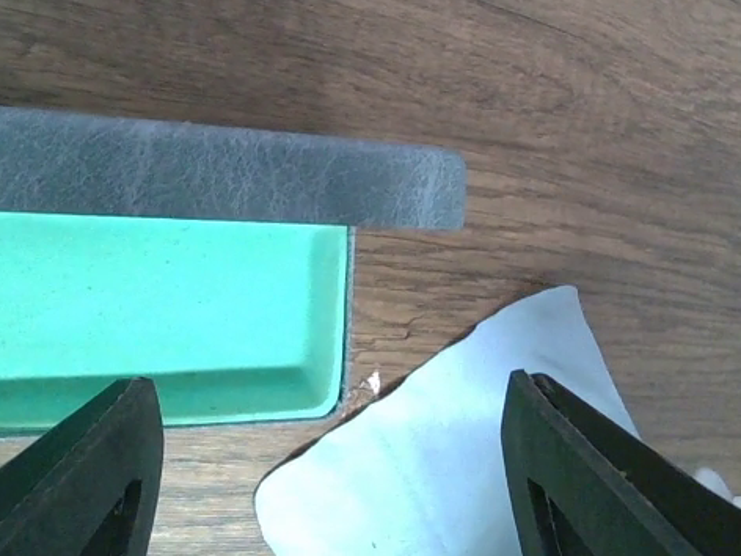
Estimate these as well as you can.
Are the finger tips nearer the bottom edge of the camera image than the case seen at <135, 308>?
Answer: yes
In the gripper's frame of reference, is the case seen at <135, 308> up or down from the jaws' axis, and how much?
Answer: down by 3.8 cm
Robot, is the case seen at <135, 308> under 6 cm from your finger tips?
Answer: no
